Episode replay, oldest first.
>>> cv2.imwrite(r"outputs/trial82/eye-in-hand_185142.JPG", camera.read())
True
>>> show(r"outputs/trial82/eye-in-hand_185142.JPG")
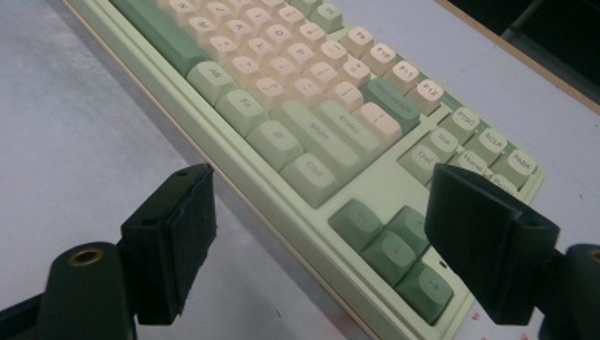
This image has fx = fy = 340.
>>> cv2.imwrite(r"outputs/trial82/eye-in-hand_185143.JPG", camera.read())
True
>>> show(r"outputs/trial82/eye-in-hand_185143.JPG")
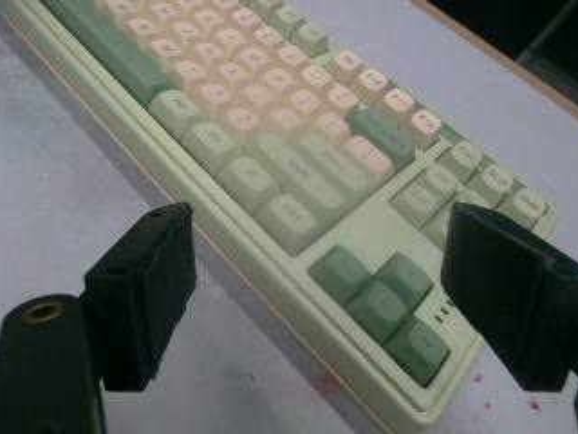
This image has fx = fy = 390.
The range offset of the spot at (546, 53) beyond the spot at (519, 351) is 131 centimetres.
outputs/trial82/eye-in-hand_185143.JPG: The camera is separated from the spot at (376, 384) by 13 centimetres.
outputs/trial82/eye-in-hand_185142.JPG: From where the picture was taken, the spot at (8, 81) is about 16 centimetres away.
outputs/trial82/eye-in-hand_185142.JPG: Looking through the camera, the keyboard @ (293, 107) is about 17 centimetres away.
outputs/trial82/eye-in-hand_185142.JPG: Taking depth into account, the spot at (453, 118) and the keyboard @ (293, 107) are 10 centimetres apart.
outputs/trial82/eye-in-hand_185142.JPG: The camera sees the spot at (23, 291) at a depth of 11 centimetres.
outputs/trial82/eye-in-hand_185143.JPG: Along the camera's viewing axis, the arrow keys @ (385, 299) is 14 centimetres out.
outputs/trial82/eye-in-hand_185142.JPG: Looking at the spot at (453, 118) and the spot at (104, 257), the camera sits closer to the spot at (104, 257).
